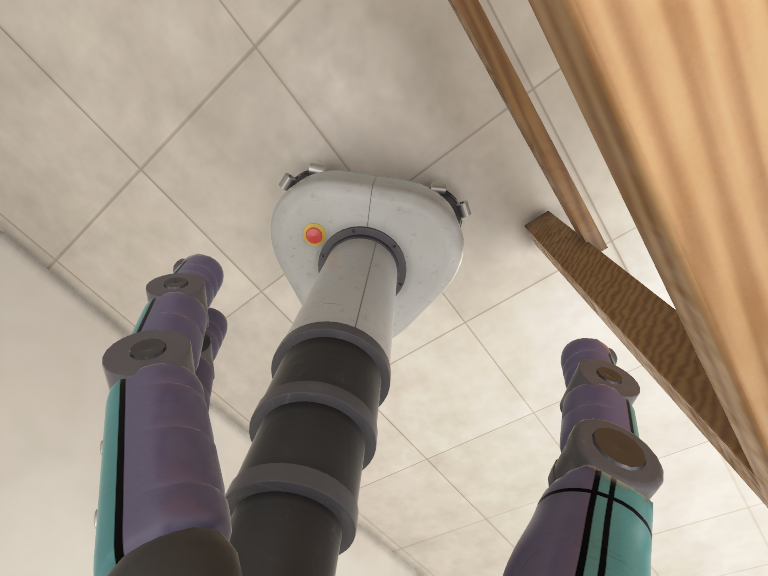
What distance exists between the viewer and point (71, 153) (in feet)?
3.135

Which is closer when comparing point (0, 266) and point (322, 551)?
point (322, 551)

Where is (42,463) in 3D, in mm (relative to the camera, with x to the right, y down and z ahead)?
(-831, 427, 879)

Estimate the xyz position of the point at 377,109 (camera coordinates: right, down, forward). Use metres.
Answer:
(-0.015, -0.425, 0.861)

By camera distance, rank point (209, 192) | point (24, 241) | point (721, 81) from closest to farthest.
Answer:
point (721, 81)
point (209, 192)
point (24, 241)

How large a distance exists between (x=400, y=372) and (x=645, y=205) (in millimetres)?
1090

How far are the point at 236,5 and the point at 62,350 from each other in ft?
3.380

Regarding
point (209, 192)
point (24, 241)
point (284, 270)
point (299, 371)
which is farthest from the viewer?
point (24, 241)

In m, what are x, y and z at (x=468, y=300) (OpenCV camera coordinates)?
(0.252, 0.037, 1.078)

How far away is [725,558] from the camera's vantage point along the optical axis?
157.0cm

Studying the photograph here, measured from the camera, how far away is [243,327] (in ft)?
3.860

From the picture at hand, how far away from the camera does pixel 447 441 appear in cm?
135.4

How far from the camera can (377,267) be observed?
0.623m

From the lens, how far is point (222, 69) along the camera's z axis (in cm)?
84.4

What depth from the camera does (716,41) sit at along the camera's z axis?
14.1 centimetres

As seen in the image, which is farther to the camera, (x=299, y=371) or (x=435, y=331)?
(x=435, y=331)

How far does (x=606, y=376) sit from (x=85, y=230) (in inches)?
53.35

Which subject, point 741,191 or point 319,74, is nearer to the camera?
point 741,191

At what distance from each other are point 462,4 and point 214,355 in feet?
2.258

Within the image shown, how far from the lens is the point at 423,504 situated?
5.039 feet

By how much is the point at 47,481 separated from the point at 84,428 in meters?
0.142

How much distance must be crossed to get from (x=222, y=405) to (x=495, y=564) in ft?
4.820

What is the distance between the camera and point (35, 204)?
102.8cm
